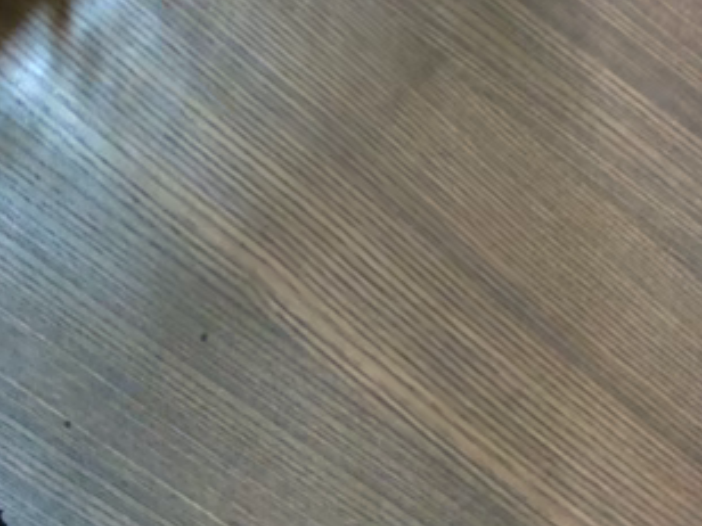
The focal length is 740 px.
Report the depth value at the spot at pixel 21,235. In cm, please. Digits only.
21.8
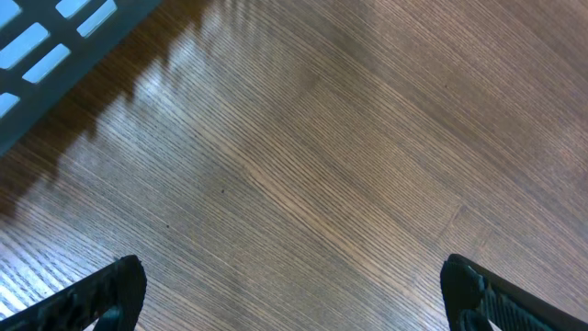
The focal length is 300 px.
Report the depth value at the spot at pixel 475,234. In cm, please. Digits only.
25.6
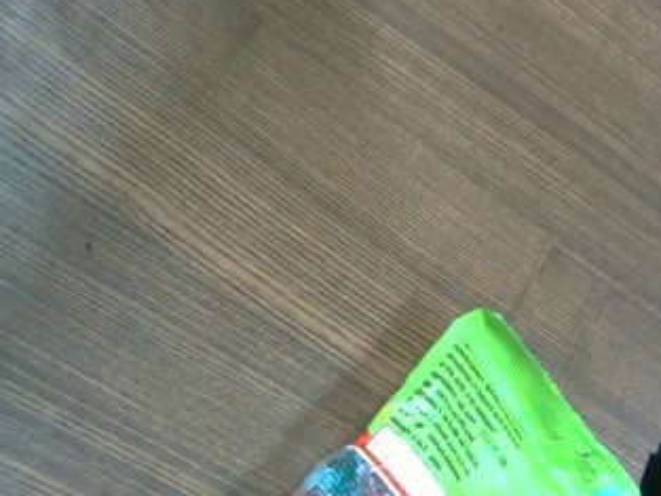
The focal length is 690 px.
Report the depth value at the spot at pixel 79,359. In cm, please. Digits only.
24.4
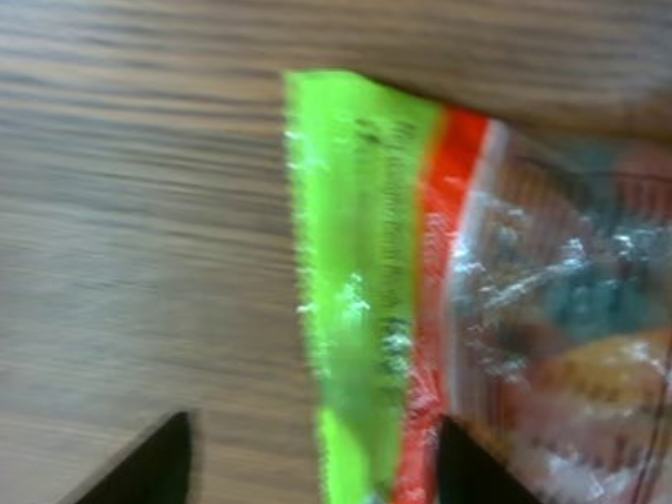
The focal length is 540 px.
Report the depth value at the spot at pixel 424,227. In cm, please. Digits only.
8.3
